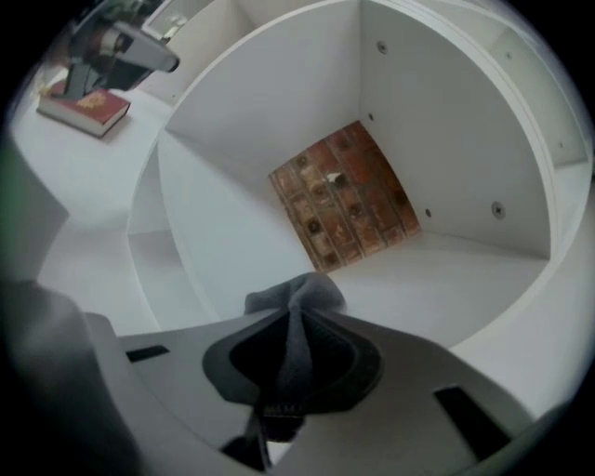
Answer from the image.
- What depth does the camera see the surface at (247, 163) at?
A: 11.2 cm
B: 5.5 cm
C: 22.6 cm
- C: 22.6 cm
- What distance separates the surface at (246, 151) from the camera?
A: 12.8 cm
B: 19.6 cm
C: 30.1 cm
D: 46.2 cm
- B: 19.6 cm
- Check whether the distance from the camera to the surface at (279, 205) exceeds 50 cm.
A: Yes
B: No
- B: No
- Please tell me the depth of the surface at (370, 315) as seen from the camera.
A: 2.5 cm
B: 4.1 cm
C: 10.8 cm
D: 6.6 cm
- C: 10.8 cm
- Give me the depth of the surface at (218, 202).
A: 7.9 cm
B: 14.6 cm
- B: 14.6 cm
